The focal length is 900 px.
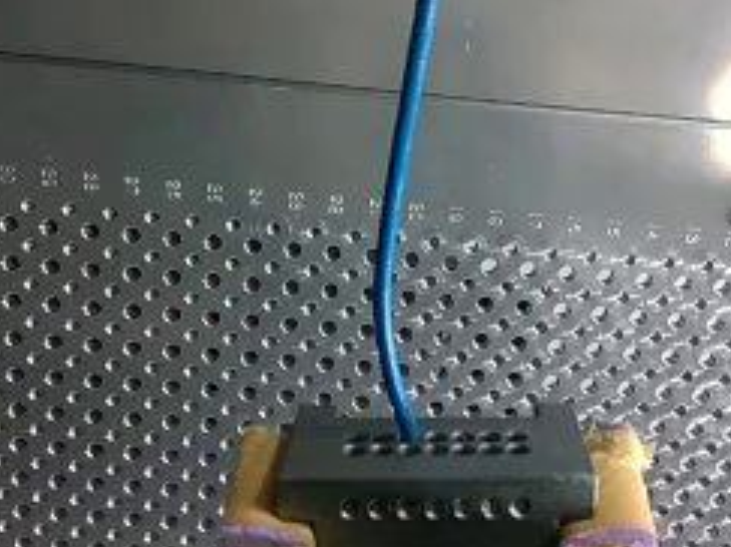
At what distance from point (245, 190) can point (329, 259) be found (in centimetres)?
5.3

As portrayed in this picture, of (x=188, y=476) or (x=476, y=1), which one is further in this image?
(x=188, y=476)

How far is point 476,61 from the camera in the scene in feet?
1.414

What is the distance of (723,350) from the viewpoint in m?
0.459

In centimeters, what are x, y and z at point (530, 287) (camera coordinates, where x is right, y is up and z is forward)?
(8.4, -0.7, 45.7)

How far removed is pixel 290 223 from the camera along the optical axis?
45.5cm

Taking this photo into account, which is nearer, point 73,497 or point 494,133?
point 494,133

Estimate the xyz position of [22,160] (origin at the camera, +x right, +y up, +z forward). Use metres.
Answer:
(-0.165, 0.054, 0.456)

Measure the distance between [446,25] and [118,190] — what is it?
0.582 ft

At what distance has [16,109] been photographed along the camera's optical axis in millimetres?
450

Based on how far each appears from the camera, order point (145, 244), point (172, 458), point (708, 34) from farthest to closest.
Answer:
point (172, 458)
point (145, 244)
point (708, 34)

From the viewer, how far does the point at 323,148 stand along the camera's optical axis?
0.446 meters

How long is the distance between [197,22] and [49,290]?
15.3 centimetres

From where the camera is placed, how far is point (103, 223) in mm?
461

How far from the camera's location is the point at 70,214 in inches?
18.15

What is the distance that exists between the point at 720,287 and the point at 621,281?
52mm

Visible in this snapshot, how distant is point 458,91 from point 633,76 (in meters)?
0.083

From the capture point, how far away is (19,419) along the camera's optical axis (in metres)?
0.490

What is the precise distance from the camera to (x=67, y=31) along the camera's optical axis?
43.9 cm

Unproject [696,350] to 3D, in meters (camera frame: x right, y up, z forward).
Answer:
(0.172, -0.040, 0.460)

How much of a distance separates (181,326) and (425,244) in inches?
5.20

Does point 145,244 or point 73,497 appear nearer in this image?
point 145,244

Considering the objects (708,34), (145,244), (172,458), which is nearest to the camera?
(708,34)
